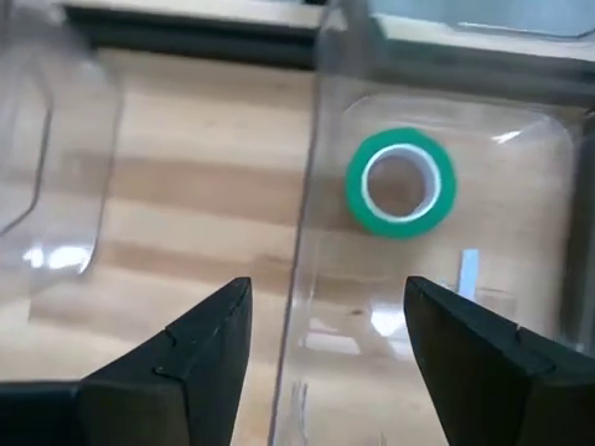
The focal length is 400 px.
For my lab report, what is the width of the green tape roll?
(1) 5.9 centimeters
(2) 2.9 centimeters
Answer: 1
